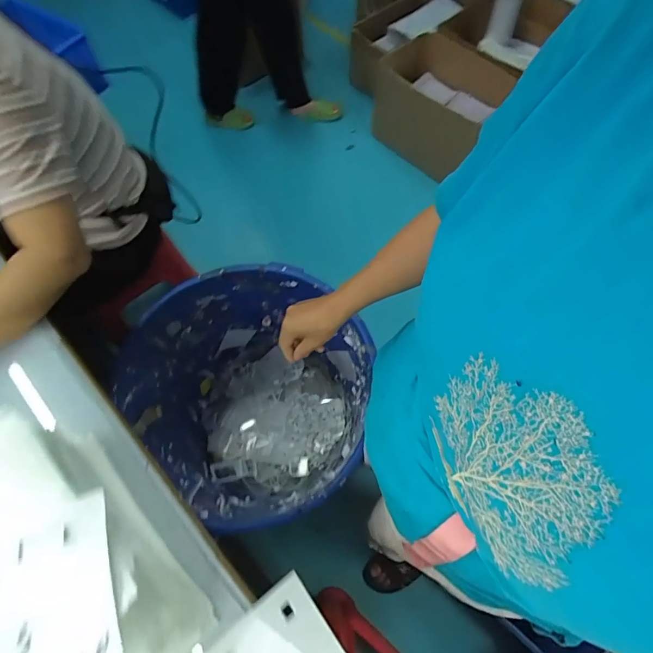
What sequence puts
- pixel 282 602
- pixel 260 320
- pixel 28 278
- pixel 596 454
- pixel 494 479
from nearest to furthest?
pixel 596 454
pixel 494 479
pixel 282 602
pixel 28 278
pixel 260 320

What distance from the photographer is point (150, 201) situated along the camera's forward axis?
93.5 cm

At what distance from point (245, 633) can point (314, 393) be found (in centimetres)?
72.5

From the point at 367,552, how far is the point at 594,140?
3.973 ft

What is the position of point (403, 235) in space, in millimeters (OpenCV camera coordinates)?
(93, -109, 480)

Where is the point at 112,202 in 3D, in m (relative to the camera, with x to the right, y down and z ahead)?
(-0.455, -0.264, 0.848)

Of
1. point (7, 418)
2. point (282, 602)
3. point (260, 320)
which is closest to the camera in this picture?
point (7, 418)

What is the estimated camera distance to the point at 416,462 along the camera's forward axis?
405mm

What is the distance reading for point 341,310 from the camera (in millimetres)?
528

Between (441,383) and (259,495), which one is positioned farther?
(259,495)

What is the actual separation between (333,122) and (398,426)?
71.77 inches

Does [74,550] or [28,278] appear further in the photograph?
[28,278]

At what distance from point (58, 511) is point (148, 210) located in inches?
29.53

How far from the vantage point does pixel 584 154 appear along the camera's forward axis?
0.681 feet

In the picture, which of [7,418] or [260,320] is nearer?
[7,418]

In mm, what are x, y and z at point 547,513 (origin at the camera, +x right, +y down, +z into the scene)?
(127, 107, 228)

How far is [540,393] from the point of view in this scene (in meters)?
0.240

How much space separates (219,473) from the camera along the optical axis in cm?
105.4

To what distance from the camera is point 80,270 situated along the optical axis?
654 millimetres

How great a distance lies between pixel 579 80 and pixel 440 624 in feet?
4.233

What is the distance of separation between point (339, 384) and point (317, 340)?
64.3cm

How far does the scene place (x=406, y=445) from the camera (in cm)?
42.4

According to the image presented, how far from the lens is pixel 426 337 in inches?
12.75
